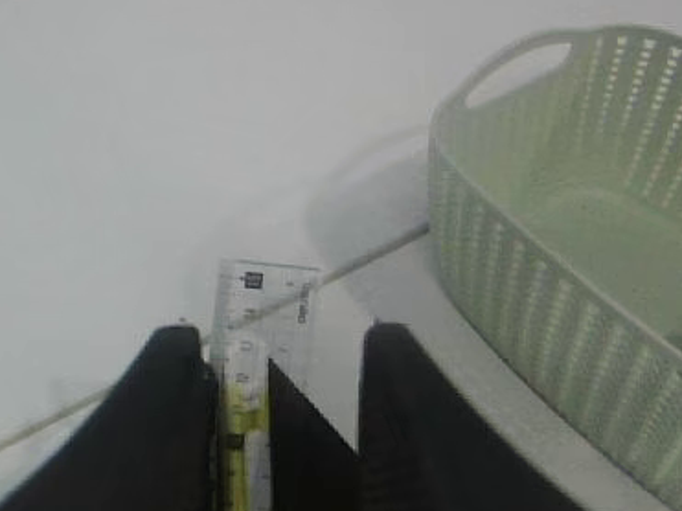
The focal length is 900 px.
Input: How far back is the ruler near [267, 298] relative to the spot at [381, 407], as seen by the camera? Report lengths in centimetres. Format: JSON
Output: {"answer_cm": 15.9}
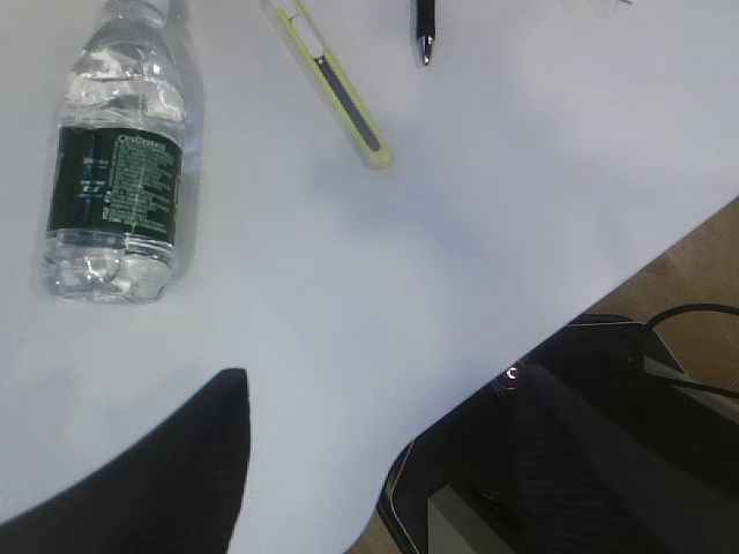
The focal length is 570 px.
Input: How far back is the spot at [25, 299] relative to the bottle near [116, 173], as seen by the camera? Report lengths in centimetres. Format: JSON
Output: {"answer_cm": 4.4}
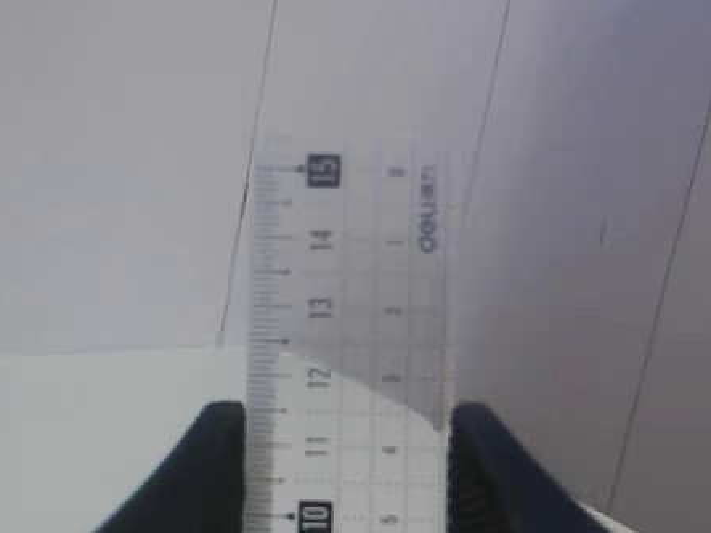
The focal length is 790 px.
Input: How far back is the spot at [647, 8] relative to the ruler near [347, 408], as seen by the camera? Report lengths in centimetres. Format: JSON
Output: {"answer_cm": 122.3}
